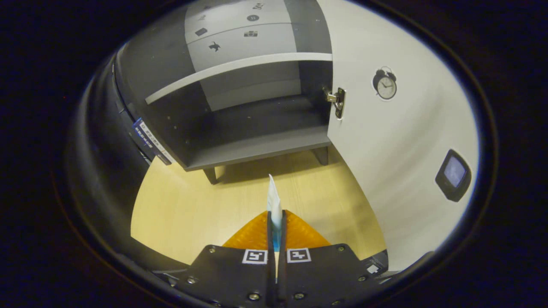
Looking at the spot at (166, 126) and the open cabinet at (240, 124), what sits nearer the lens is the spot at (166, 126).
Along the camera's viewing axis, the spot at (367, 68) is 10.2 centimeters out.
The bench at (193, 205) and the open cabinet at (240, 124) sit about 29.3 centimeters from each other.
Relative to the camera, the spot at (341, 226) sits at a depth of 24.8 centimeters.
